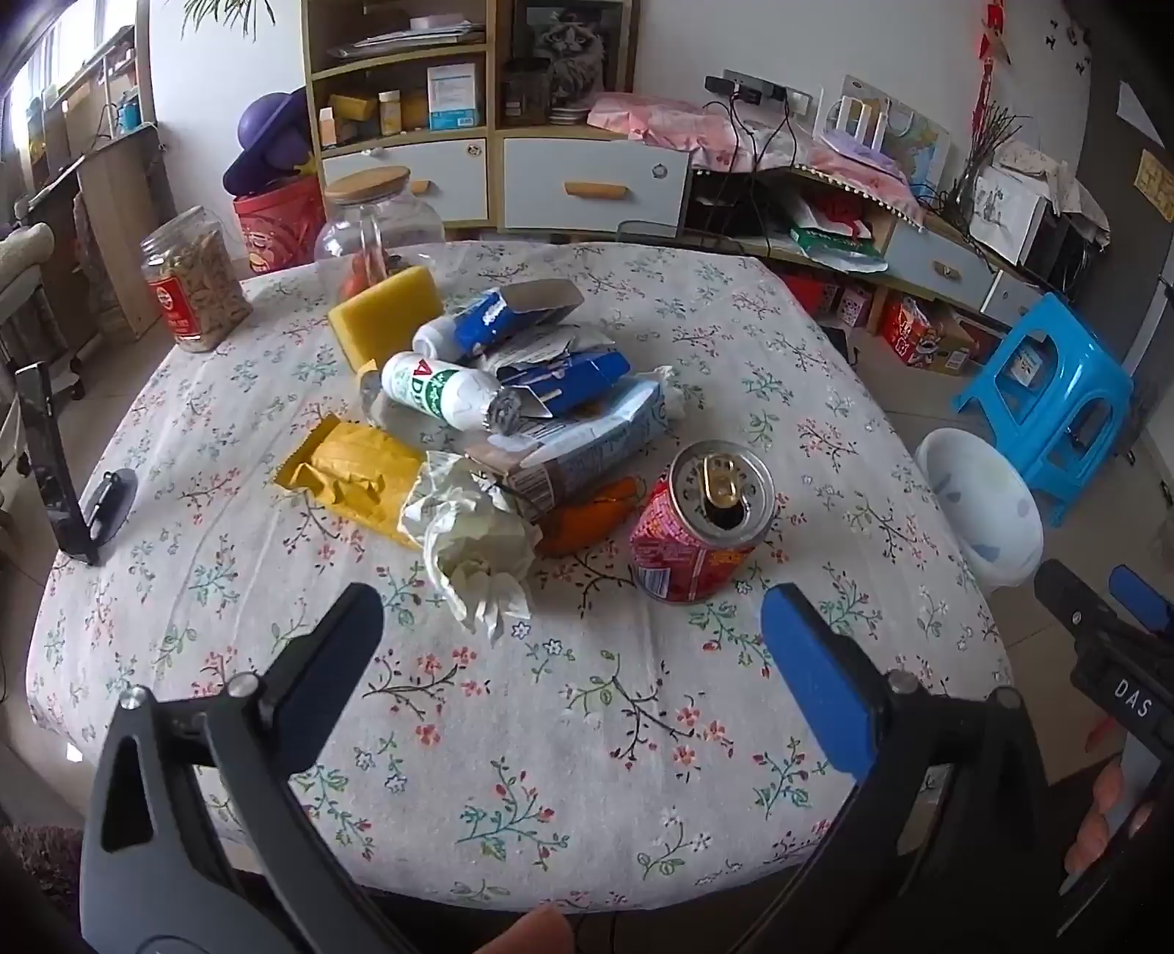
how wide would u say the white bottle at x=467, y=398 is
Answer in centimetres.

~3.3 cm

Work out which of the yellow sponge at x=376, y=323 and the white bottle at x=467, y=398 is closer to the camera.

The white bottle

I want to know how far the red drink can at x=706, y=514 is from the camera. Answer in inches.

~6.8 in

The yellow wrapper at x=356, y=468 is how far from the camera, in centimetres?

~24.8 cm

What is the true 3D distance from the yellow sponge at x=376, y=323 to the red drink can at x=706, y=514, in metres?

~0.266 m

